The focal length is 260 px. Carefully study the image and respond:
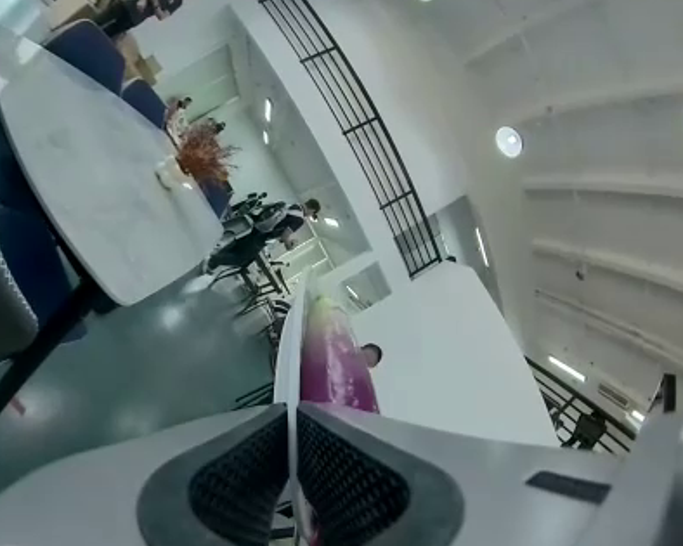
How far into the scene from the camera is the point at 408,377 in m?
3.336

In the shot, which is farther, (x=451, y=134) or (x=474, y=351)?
(x=451, y=134)

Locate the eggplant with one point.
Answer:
(335, 363)

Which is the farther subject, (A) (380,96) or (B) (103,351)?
(A) (380,96)

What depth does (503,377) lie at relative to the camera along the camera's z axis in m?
2.773

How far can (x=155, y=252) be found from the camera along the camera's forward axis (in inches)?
19.26

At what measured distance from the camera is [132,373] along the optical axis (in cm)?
106.6

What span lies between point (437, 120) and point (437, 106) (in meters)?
0.286

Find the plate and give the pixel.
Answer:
[288,354]

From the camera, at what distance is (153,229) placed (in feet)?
1.729

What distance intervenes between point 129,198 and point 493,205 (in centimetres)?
671.0

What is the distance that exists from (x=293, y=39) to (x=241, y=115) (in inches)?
97.07

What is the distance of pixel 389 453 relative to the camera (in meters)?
0.069

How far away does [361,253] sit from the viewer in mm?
5504

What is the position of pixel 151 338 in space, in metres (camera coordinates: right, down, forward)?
(-1.218, 0.437, 1.390)

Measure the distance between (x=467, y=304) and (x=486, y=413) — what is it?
2034 millimetres

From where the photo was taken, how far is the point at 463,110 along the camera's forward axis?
4927 mm

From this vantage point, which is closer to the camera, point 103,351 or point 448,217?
point 103,351

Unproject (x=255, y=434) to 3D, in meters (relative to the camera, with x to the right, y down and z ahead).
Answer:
(-0.028, 0.057, 0.079)
